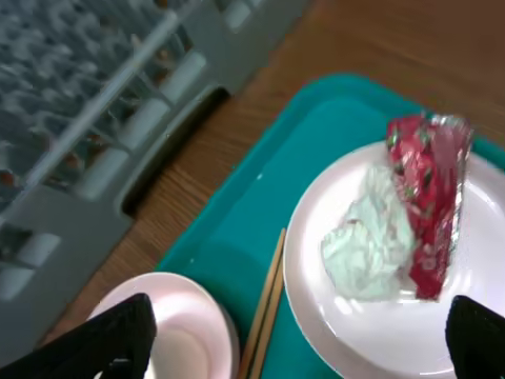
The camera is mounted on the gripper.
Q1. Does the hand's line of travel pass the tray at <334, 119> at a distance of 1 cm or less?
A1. no

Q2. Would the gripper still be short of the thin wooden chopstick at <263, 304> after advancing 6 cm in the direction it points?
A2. yes

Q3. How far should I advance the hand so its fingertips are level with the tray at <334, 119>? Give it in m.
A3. Around 0.245 m to go.

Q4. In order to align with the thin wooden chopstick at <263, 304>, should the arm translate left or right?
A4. The thin wooden chopstick at <263, 304>? left.

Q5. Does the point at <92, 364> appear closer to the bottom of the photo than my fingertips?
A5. Yes.

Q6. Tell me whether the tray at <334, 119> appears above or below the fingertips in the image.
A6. The tray at <334, 119> appears above the fingertips in the image.

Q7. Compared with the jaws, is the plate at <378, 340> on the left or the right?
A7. I'd say right.

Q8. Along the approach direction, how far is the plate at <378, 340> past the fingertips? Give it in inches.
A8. Approximately 4.2 in.

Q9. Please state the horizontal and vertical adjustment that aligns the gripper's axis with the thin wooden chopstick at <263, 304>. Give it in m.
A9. It's 0.029 m left and 0.125 m down.

